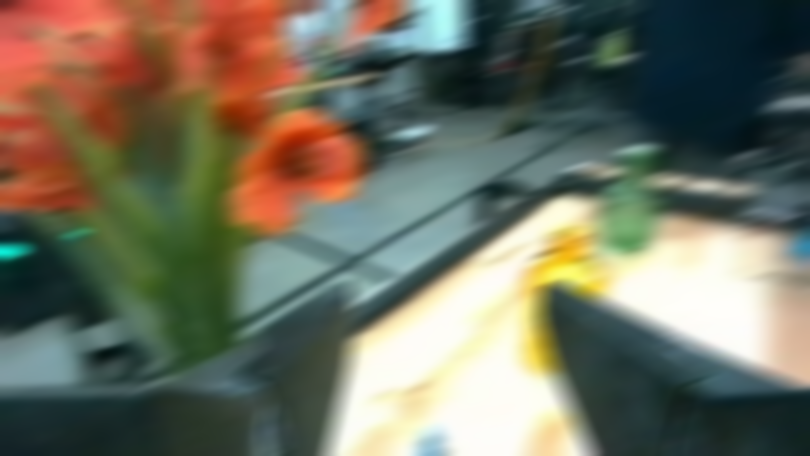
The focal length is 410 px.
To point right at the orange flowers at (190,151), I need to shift 0.088 m to the left and 0.033 m up.
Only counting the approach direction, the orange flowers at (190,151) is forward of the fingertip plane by 0.049 m.
